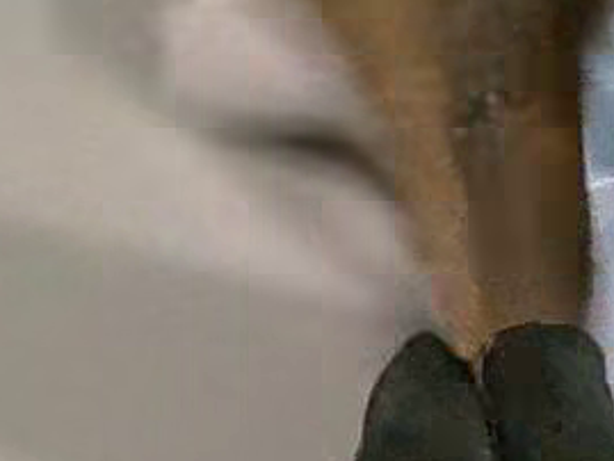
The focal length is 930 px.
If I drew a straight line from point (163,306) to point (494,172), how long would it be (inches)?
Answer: 1.8 inches
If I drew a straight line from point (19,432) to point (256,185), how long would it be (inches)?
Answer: 2.0 inches
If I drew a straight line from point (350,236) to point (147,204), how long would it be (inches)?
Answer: 1.1 inches
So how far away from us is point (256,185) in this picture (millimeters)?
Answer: 141 millimeters
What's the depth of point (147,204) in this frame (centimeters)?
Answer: 13.4 centimeters
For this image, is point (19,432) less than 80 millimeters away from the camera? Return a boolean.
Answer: false
